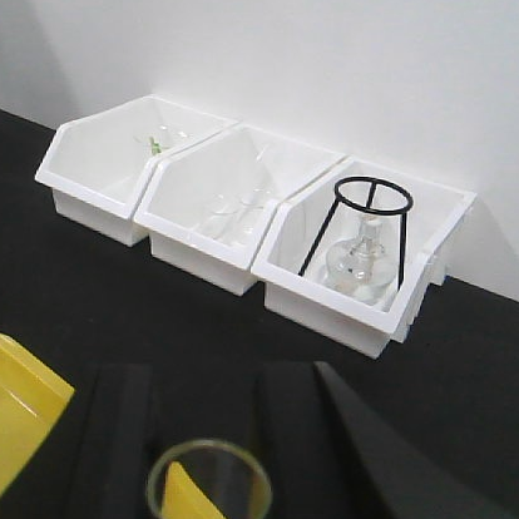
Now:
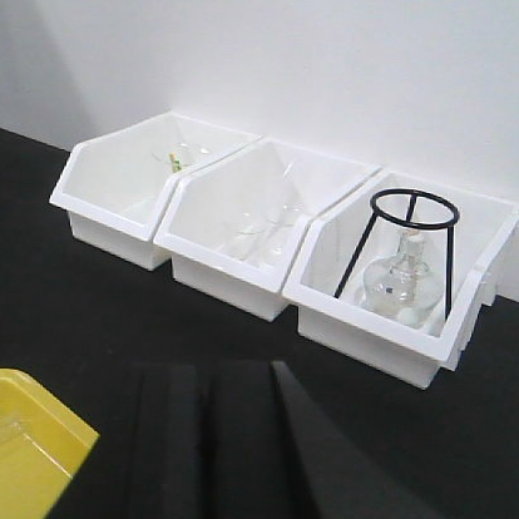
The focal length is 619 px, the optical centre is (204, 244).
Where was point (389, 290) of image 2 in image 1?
[349, 269]
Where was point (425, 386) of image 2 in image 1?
[376, 356]
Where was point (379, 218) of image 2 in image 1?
[340, 204]
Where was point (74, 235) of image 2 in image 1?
[58, 211]
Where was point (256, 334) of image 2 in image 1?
[226, 307]
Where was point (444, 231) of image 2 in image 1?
[398, 216]
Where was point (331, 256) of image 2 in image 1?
[297, 237]
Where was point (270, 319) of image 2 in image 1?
[239, 293]
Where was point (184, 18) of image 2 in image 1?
[167, 5]
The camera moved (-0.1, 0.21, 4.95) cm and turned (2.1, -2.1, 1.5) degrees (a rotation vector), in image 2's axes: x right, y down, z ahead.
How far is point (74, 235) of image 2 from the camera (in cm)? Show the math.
Match in image 1: (58, 211)
Lens distortion: small
Corrected for the turn = (58, 211) rotated by (-2.1, 2.1, -1.5) degrees = (81, 237)
Shift in x = 81 - 74 = 7 px, too small to triangulate
Depth by eye ≈ 77.5 cm
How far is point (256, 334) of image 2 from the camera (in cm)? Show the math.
Match in image 1: (226, 307)
Lens distortion: small
Corrected for the turn = (226, 307) rotated by (-2.1, 2.1, -1.5) degrees = (251, 329)
Shift in x = 251 - 256 = -5 px, too small to triangulate
Depth by eye ≈ 62.2 cm
